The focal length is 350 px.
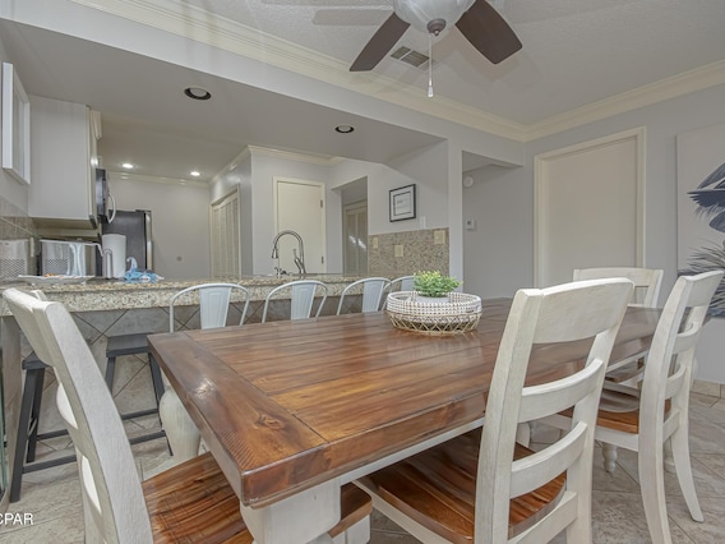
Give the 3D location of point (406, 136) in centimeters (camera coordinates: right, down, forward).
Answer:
(39, -122, 313)

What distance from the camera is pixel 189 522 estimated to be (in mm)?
684

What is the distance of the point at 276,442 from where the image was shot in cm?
48

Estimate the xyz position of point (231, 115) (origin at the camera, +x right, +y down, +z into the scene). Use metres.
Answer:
(-1.00, -1.19, 2.60)

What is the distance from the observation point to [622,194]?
3239 millimetres

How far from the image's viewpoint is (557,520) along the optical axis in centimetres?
81

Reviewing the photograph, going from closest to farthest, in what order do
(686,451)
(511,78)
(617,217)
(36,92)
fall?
(686,451) < (36,92) < (511,78) < (617,217)

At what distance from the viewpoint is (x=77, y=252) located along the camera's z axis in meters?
2.38

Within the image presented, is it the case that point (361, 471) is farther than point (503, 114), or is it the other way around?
point (503, 114)

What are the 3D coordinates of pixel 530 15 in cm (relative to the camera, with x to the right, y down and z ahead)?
(97, -149, 205)

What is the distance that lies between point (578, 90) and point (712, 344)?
2.26 meters

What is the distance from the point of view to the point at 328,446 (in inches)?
18.7

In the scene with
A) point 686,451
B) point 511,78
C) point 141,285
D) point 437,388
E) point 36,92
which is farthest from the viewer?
point 511,78

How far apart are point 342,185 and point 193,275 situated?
360 cm

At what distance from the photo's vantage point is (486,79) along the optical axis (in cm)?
276

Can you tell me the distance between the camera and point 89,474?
1.98 ft

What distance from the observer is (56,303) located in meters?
0.44

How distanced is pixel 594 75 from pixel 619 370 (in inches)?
90.4

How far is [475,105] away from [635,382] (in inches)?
101

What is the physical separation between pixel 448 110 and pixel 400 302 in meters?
2.60

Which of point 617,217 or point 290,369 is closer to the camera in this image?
point 290,369

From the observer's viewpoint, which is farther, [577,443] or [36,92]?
[36,92]

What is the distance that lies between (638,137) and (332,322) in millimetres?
3276
